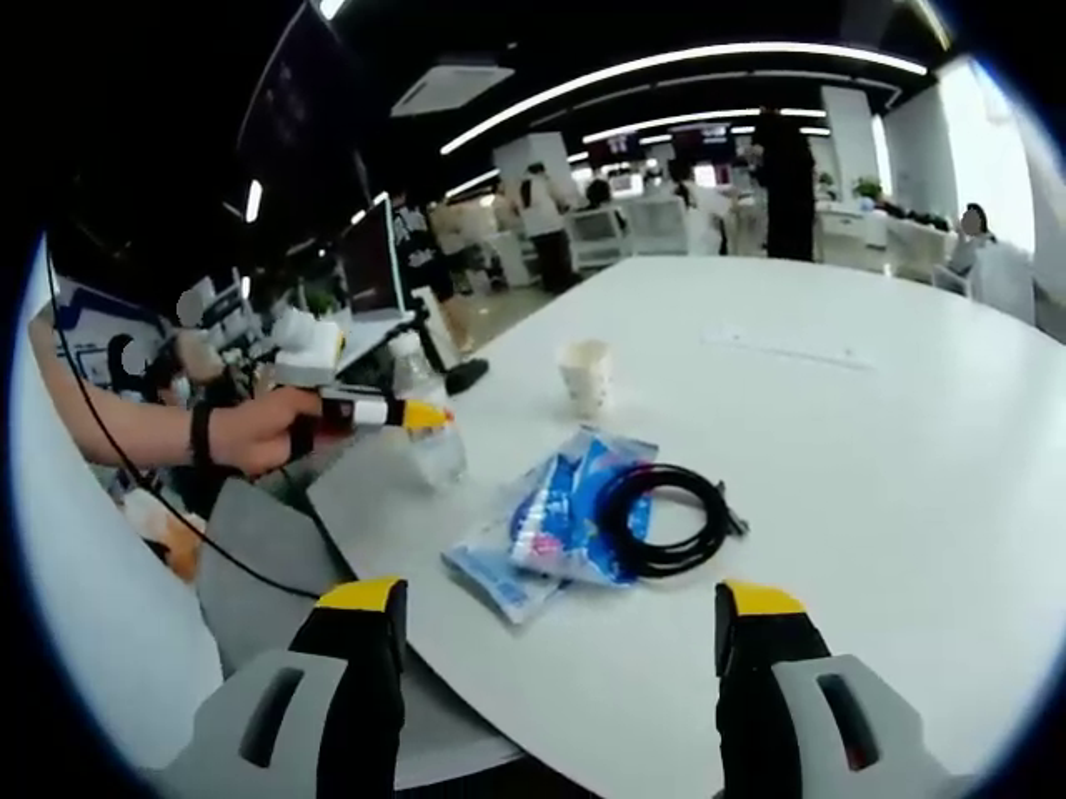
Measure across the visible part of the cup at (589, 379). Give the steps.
Physical size ≈ 5.6 cm
Opposite edges: (563, 379), (610, 379)
Apparent size = 610 - 563 = 47 px
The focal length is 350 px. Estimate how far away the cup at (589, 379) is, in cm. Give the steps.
Depth = focal length × physical size / apparent size = 350 × 5.6 / 47 = 41.7 cm
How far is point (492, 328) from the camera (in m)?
3.05
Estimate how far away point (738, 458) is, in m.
0.32
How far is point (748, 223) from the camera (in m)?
2.56
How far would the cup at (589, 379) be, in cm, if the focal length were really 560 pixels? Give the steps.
Depth = focal length × physical size / apparent size = 560 × 5.6 / 47 = 66.7 cm
